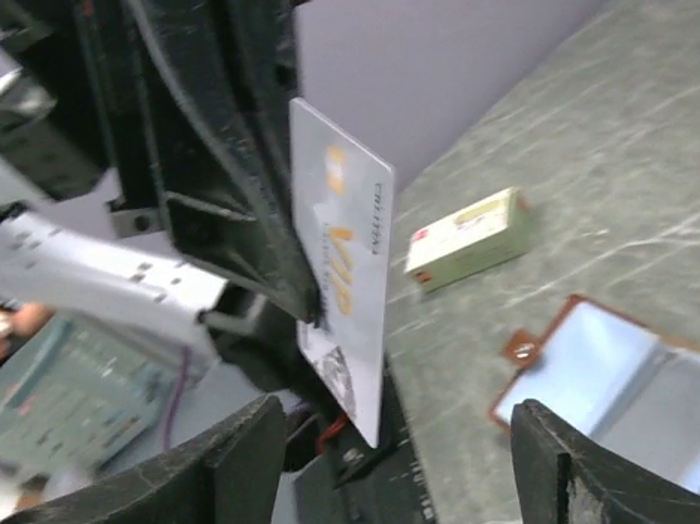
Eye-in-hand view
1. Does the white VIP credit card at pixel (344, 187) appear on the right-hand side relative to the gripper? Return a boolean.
false
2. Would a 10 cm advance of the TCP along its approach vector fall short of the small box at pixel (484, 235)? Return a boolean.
true
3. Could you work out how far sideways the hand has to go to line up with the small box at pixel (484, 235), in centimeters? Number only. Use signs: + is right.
5.6
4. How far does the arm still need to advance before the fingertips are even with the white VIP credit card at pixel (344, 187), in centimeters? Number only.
3.5
